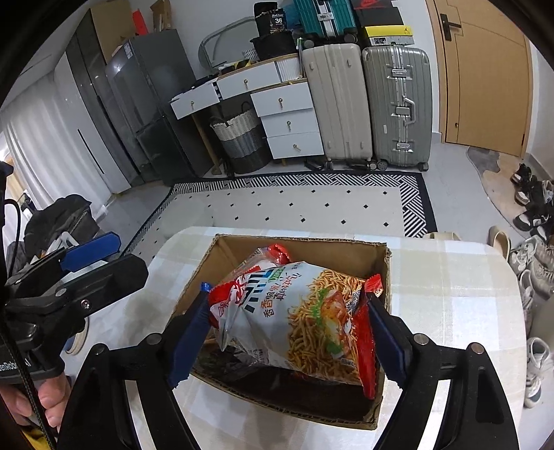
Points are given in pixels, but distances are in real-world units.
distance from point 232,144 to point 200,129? 0.32 meters
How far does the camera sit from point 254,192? 1.39 meters
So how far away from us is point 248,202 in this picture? 1.34 meters
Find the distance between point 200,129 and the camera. 1.48 meters
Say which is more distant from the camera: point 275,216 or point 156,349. Point 275,216
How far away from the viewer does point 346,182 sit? 1.21 meters
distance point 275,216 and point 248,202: 0.25 meters
